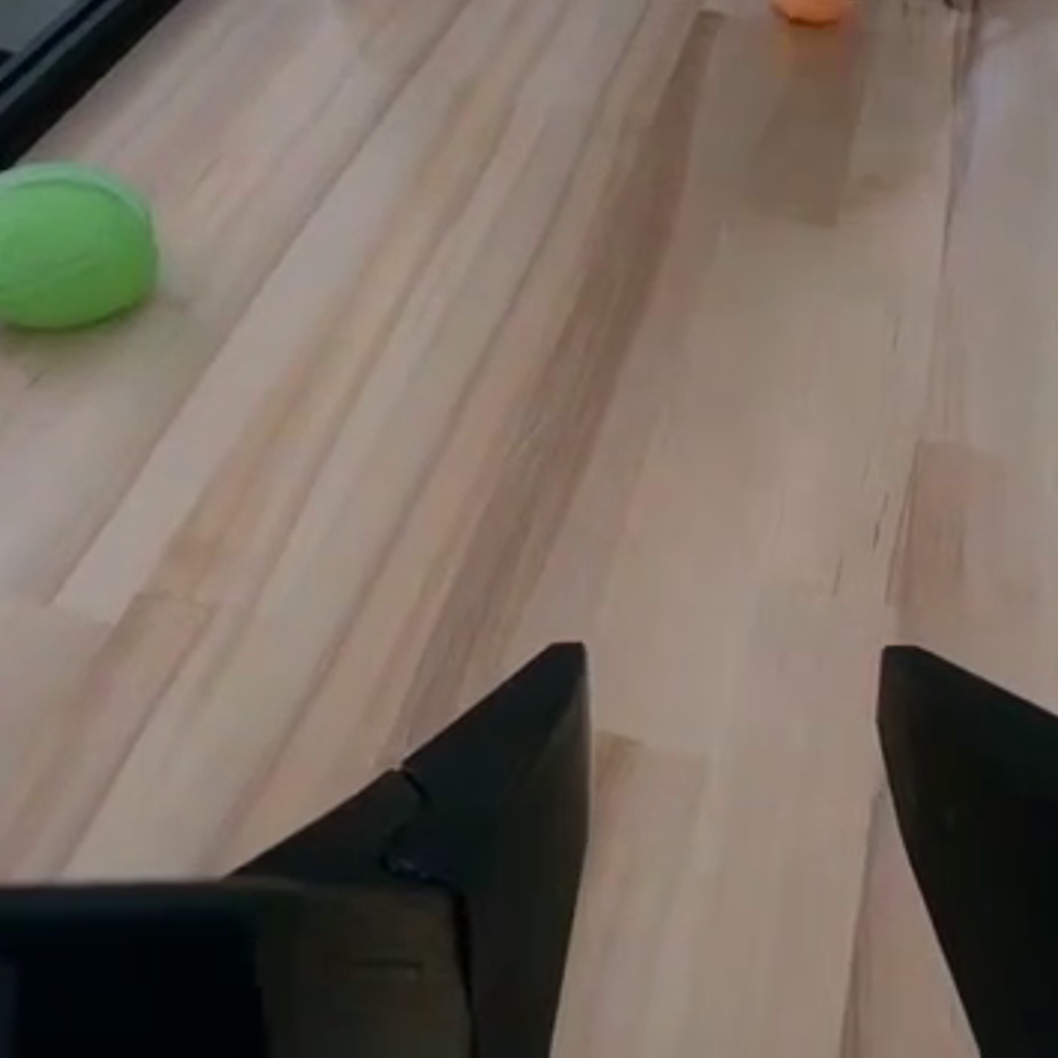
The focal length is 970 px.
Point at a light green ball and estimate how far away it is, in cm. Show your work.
Position in the image: (43, 252)
Edge pixels: (26, 165), (26, 327)
Span in the image = 327 − 165 = 162 px
Actual span ≈ 5.7 cm
Distance from the camera = focal length × actual span / span in the image = 970 × 5.7 / 162 = 34.1 cm
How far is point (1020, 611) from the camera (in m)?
0.315
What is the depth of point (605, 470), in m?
0.334
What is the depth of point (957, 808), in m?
0.085
